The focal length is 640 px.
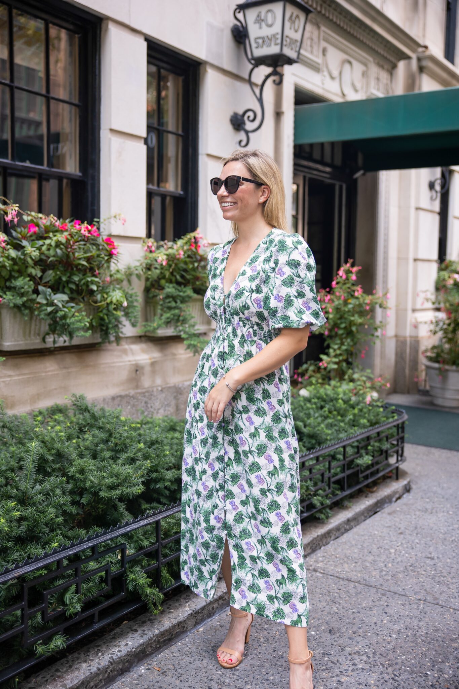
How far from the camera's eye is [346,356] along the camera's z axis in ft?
23.5

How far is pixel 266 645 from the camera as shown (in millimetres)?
2902

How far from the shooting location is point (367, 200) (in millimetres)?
9438

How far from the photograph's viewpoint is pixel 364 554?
390 cm

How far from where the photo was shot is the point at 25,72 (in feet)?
15.0

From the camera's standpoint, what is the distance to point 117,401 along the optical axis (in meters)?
5.18

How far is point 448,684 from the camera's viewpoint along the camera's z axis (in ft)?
8.59

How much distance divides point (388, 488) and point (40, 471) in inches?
113

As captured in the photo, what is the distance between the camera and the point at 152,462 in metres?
3.50

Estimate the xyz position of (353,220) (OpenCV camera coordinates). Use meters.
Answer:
(1.84, -1.84, 9.52)

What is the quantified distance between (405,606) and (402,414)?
2461mm

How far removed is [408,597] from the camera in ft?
11.0

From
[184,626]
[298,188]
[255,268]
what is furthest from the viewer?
[298,188]

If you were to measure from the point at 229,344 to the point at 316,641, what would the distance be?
4.78 ft

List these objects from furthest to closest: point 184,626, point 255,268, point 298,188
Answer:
point 298,188 > point 184,626 > point 255,268

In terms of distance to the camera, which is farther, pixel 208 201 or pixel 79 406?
pixel 208 201

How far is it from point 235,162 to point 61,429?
1.86m

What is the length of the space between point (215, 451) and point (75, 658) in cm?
101

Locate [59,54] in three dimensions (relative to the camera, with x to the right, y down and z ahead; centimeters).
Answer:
(-127, -217, 480)

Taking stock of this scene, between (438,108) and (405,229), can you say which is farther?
(405,229)

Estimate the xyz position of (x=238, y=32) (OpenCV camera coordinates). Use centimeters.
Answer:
(9, -296, 608)

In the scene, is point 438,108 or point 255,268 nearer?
point 255,268

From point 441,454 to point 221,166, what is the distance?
350 cm
